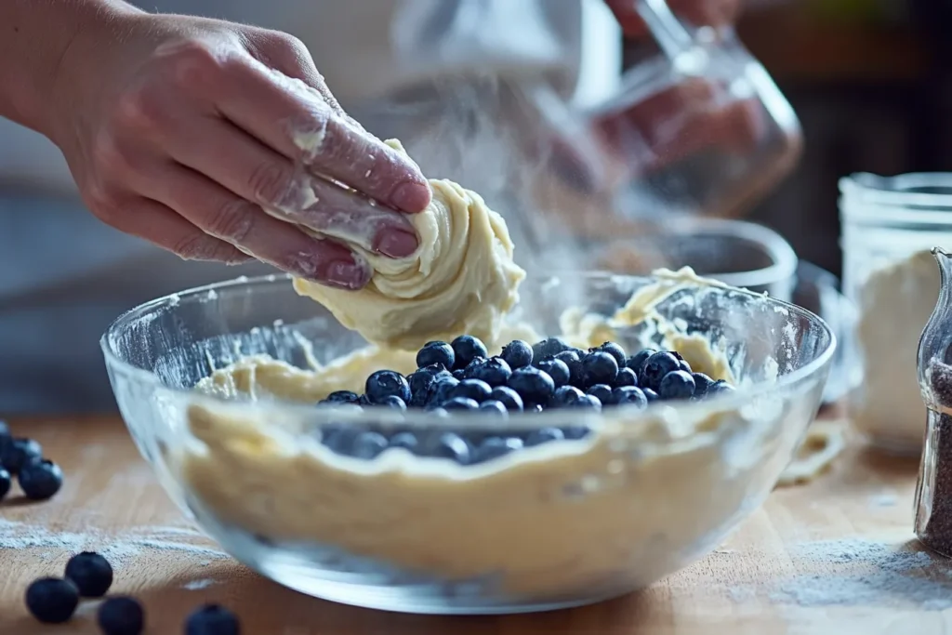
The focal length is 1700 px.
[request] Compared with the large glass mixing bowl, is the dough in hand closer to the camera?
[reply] no
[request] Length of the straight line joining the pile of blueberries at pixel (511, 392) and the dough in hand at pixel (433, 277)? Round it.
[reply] 0.08 meters
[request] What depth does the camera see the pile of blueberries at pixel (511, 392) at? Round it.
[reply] 0.60 meters
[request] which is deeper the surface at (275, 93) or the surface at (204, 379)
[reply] the surface at (204, 379)
